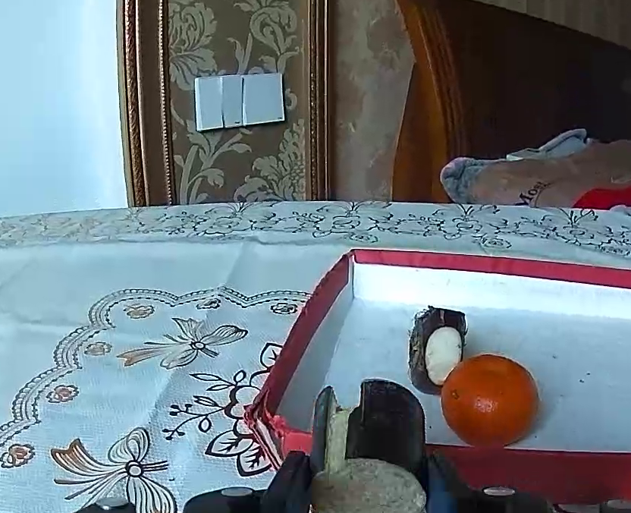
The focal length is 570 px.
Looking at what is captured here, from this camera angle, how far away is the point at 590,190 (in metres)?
1.060

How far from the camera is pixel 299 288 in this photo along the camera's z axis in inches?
15.95

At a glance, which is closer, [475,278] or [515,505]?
[515,505]

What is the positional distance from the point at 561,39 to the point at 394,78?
0.718m

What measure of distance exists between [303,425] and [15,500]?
0.134m

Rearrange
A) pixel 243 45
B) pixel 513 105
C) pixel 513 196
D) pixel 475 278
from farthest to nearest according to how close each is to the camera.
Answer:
pixel 513 105
pixel 513 196
pixel 243 45
pixel 475 278

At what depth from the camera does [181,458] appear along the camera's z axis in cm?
23.0

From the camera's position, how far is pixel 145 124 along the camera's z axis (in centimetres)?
84.2

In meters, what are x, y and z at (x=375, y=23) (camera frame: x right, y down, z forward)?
(0.121, -0.511, 1.164)

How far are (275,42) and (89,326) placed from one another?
75.1 centimetres

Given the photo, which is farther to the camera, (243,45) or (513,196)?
(513,196)

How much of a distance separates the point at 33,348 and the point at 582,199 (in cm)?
98.3

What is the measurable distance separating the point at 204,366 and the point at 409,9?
42.32 inches

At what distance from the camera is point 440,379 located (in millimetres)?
253

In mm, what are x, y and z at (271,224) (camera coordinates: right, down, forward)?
(-43, -32, 555)

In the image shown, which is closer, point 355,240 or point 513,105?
point 355,240

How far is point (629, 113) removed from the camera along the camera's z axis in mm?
1944

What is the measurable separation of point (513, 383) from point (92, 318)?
0.274m

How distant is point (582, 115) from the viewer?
5.404ft

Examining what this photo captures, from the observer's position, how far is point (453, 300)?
36.6cm

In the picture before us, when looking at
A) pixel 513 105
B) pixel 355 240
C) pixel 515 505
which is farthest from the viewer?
pixel 513 105

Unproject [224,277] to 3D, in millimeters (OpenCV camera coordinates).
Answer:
(-69, 15, 428)

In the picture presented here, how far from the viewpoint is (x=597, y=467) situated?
0.180 meters
